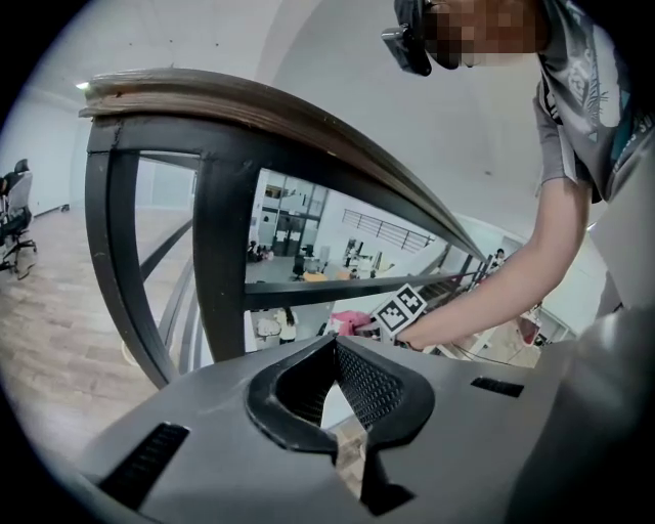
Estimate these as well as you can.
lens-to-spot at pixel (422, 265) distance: 4.1m
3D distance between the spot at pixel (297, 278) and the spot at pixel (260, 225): 3.4m
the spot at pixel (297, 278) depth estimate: 7.1m
